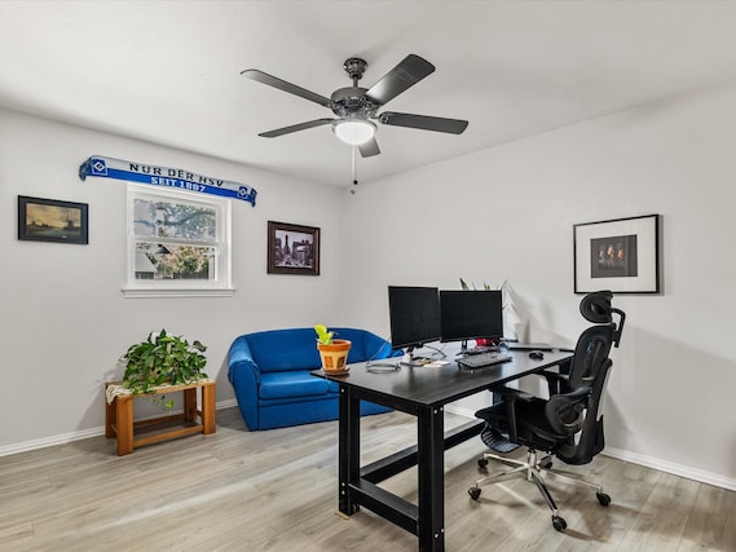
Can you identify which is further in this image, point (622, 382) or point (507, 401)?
point (622, 382)

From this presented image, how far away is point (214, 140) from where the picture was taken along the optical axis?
3.77 metres

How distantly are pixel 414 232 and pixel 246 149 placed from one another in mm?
1972

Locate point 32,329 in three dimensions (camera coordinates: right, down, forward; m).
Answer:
(-2.66, 0.42, 3.29)

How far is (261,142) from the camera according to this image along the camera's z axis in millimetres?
3829

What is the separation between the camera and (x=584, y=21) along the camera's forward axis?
2085 mm

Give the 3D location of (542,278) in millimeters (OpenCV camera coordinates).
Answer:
(1539, 22, 3544)

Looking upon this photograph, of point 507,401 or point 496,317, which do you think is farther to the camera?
point 496,317

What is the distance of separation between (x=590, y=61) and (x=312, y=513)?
3.16m

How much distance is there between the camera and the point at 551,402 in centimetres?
211

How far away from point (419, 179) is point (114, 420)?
376cm

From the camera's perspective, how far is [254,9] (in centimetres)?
205

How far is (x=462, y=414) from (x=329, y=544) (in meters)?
2.33

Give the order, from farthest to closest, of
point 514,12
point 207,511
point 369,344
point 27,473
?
point 369,344, point 27,473, point 207,511, point 514,12

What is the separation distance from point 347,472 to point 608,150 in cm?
304

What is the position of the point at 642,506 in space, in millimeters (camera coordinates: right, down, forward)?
(1638, 1373, 2391)

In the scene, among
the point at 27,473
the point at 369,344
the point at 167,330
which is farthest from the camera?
the point at 369,344

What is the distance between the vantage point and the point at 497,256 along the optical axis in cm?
387

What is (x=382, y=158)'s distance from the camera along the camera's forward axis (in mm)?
4294

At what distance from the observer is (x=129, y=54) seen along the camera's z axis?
2421mm

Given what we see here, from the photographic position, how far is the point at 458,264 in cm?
418

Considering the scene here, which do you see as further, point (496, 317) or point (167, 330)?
point (167, 330)

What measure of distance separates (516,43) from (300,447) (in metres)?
3.19
